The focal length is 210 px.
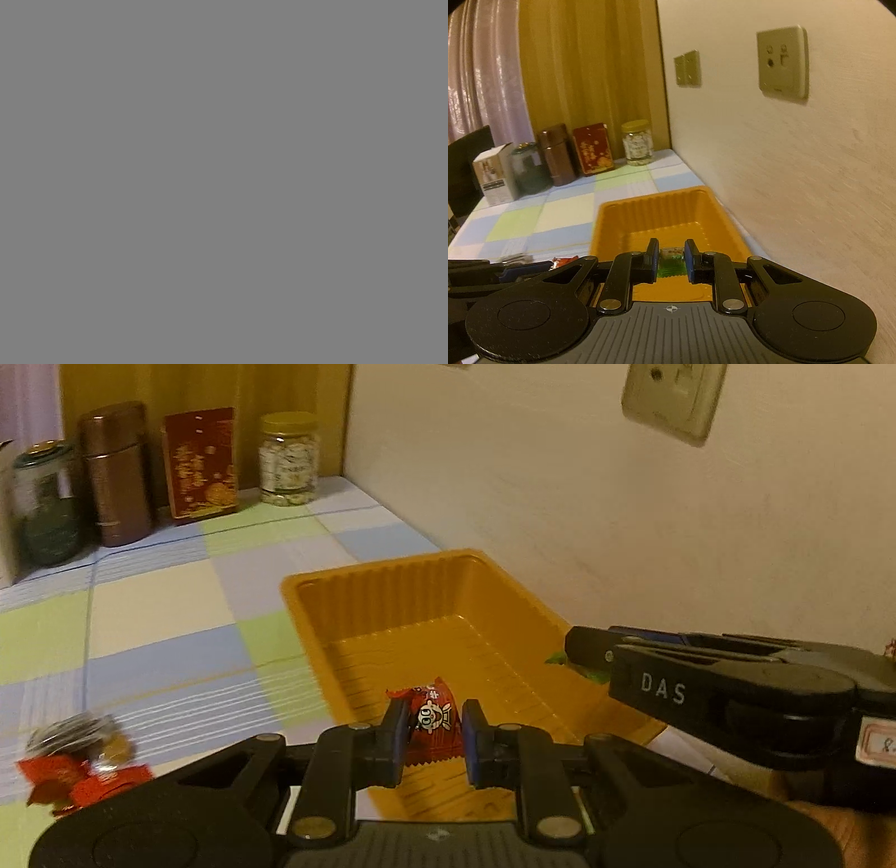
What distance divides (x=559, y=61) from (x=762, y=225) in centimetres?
75.8

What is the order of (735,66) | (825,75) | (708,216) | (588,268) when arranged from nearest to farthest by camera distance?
1. (588,268)
2. (825,75)
3. (735,66)
4. (708,216)

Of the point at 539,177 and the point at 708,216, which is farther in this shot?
the point at 539,177

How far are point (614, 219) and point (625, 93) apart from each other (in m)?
0.484

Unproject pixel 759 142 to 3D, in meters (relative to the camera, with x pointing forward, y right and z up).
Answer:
(0.284, 0.132, 0.078)

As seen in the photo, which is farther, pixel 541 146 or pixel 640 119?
pixel 640 119

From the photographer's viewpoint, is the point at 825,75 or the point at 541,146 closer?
the point at 825,75

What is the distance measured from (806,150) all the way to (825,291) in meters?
0.198

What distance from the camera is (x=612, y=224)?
38.0 centimetres

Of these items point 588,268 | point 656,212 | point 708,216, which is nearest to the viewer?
point 588,268

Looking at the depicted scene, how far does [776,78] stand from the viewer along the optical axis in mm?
206

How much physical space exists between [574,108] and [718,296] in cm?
74.5

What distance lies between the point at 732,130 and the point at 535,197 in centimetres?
62.2

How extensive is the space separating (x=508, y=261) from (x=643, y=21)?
2.640 ft

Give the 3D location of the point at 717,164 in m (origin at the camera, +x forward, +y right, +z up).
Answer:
(0.451, 0.103, 0.066)

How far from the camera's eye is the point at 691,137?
57.6cm

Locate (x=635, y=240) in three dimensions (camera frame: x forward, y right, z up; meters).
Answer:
(0.387, -0.065, -0.087)

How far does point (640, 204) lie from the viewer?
0.392 meters

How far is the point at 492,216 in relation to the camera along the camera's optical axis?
0.511 meters

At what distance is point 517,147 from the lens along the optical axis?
0.558m

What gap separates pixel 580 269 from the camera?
3.06 inches

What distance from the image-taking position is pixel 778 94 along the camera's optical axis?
216 millimetres

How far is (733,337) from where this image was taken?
43 mm
